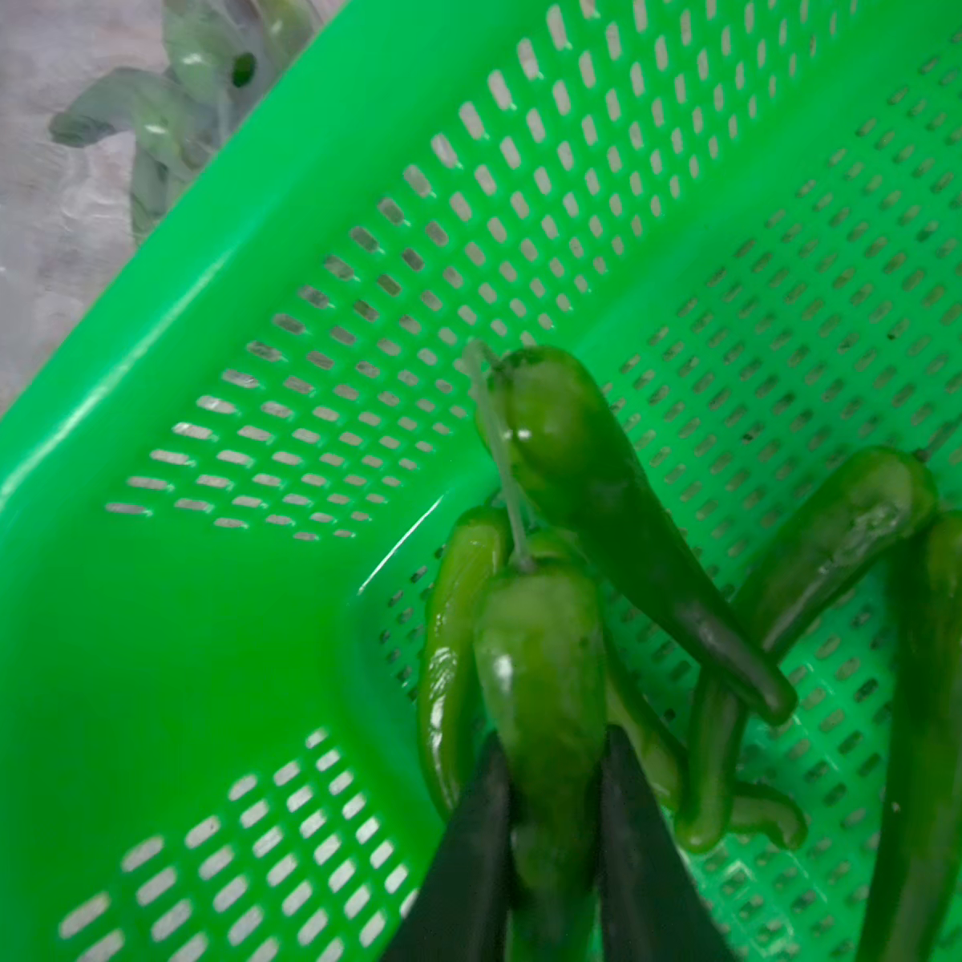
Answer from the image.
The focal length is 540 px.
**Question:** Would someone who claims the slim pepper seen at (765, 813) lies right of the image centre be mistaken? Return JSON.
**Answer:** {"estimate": "no"}

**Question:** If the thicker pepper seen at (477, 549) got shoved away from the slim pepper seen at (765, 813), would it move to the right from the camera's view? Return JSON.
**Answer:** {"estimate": "no"}

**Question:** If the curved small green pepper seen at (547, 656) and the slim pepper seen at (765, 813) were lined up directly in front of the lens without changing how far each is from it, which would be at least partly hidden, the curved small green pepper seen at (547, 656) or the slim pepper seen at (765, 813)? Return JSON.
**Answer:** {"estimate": "the slim pepper"}

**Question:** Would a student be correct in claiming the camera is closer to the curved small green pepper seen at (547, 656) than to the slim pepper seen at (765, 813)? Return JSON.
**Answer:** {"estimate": "yes"}

